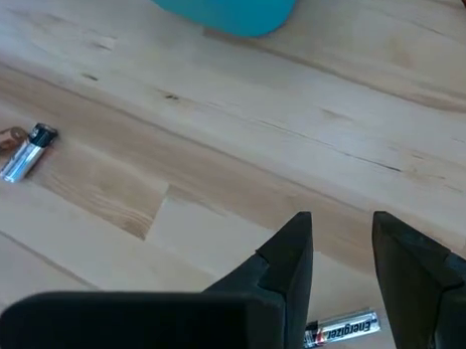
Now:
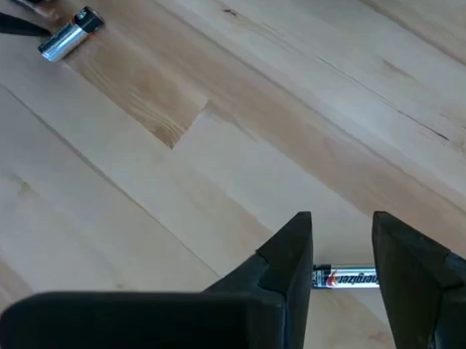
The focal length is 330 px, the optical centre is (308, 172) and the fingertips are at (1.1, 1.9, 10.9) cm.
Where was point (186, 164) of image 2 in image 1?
[160, 251]
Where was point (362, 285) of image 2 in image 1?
[350, 335]
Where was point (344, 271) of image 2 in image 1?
[330, 326]
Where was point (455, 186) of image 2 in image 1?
[418, 214]
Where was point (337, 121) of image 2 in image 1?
[295, 178]
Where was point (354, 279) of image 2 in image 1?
[342, 331]
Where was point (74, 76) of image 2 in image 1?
[40, 192]
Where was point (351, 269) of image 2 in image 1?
[337, 321]
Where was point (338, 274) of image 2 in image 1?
[326, 329]
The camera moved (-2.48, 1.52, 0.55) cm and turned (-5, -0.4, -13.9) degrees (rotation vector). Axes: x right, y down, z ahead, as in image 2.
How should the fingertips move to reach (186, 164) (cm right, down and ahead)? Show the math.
In image 1: (160, 251)
Lens distortion: small
Without the rotation = (160, 251) rotated by (5, 0.4, 13.9) degrees = (154, 184)
Disparity in x = 154 - 186 = -32 px
Pixels from centre = 154 - 308 = -154 px
Depth = (focal length * move right - pixels from centre * move ahead) / disparity = (330 * (-2.48) - (-154) * 0.55) / (-32) = (-818.4 - (-84.7)) / (-32) = -733.7 / (-32) = 22.9 cm
Right of the camera = (x - centre x) * depth / focal length = (186 - 308) * 22.9 / 330 = -8.5 cm
Down from the camera = (y - centre y) * depth / focal length = (164 - 172) * 22.9 / 330 = -0.6 cm
From the fingertips = (right, down, depth) - fingertips = (-8.5, -0.6, 22.9) - (1.1, 1.9, 10.9) = (-9.6, -2.5, 12.0) cm
Would closing now pinch that exact spot? no
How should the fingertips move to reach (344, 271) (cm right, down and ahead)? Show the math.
In image 1: (330, 326)
Lens distortion: small
Without the rotation = (330, 326) rotated by (5, 0.4, 13.9) degrees = (299, 293)
Disparity in x = 299 - 344 = -45 px
Pixels from centre = 299 - 308 = -9 px
Depth = (focal length * move right - pixels from centre * move ahead) / disparity = (330 * (-2.48) - (-9) * 0.55) / (-45) = (-818.4 - (-4.95)) / (-45) = -813.45 / (-45) = 18.1 cm
Right of the camera = (x - centre x) * depth / focal length = (344 - 308) * 18.1 / 330 = 2.0 cm
Down from the camera = (y - centre y) * depth / focal length = (271 - 172) * 18.1 / 330 = 5.4 cm
From the fingertips = (right, down, depth) - fingertips = (2.0, 5.4, 18.1) - (1.1, 1.9, 10.9) = (0.9, 3.5, 7.2) cm
Would closing now pinch that exact spot? no
